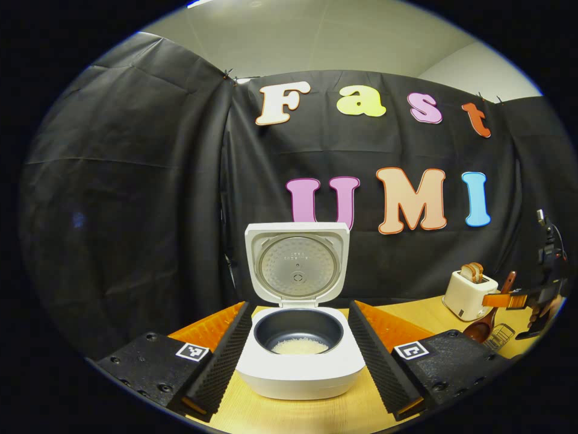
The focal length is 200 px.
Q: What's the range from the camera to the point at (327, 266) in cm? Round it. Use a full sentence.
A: The point at (327, 266) lies at roughly 43 centimetres from the camera.
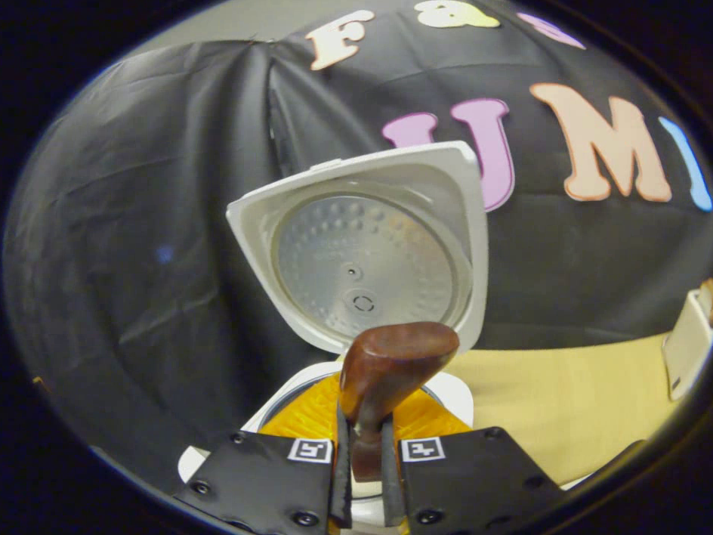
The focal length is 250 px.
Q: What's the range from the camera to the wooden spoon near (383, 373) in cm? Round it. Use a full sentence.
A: The wooden spoon near (383, 373) lies at roughly 7 centimetres from the camera.
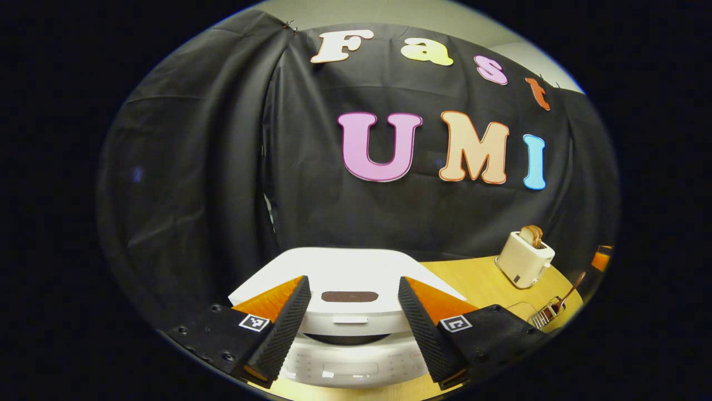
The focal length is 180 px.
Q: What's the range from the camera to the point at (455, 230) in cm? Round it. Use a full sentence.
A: The point at (455, 230) lies at roughly 63 centimetres from the camera.
